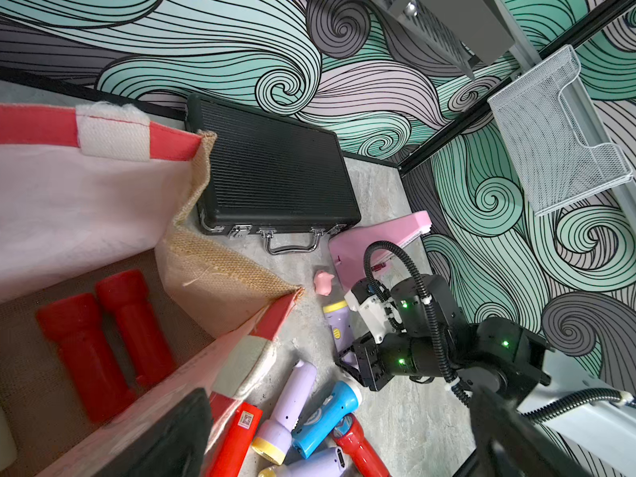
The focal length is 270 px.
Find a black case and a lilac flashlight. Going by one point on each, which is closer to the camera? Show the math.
Black case: pixel (279, 186), depth ≈ 45.7 cm
Lilac flashlight: pixel (271, 444), depth ≈ 35.0 cm
Comparison: 35.0 < 45.7
Closer: lilac flashlight
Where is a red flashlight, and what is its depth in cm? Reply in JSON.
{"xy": [348, 434], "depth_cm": 41.8}
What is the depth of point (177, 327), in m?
0.339
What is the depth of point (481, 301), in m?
0.732
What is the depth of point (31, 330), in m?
0.265
